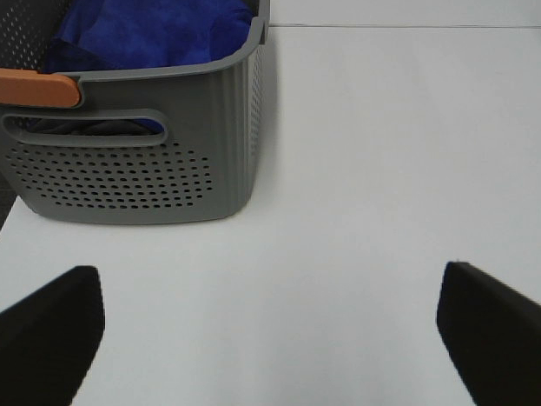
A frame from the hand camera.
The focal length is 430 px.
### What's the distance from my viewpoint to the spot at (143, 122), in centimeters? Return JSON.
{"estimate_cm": 32.1}

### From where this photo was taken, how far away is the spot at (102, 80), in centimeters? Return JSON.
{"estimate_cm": 27.6}

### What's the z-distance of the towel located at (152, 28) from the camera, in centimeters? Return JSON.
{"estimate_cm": 48.3}

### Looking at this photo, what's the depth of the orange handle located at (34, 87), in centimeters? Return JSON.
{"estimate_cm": 27.8}

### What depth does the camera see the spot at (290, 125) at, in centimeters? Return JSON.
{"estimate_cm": 52.3}

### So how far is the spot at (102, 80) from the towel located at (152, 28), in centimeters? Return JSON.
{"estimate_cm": 24.0}

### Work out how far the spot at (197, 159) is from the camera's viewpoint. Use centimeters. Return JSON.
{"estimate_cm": 35.2}

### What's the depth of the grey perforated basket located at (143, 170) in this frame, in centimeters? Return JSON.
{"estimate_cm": 35.9}

